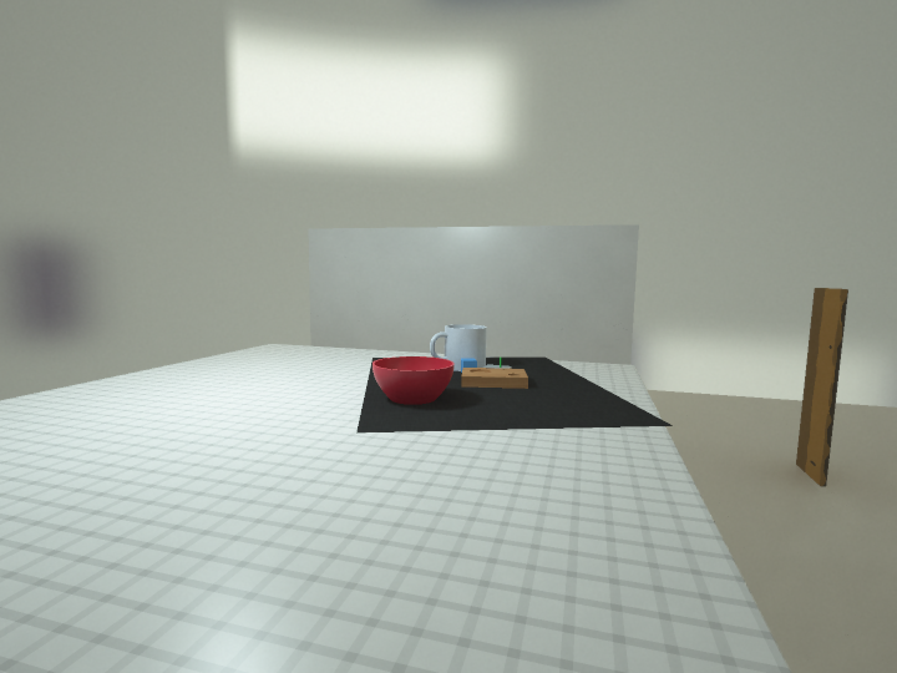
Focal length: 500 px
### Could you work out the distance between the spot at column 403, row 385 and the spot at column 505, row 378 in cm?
Around 21.7cm.

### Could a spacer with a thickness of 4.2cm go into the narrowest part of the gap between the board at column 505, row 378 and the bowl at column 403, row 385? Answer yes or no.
Yes.

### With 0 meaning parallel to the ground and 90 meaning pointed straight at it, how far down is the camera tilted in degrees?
Around 7°.

